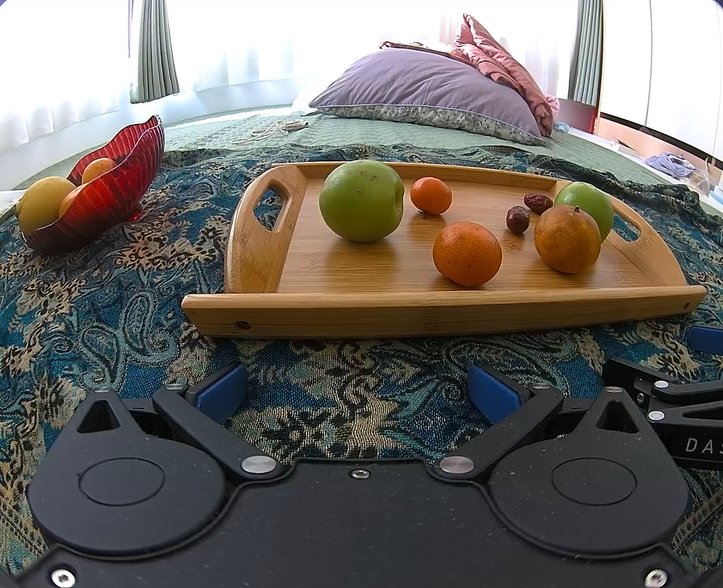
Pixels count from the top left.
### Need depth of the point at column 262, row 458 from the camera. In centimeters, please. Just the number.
6.2

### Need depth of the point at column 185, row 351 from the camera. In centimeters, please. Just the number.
15.4

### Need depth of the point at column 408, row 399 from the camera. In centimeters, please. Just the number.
13.8

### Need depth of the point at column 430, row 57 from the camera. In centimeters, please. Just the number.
86.2

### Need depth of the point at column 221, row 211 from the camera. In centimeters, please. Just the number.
29.1

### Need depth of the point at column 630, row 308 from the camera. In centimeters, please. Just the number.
16.5

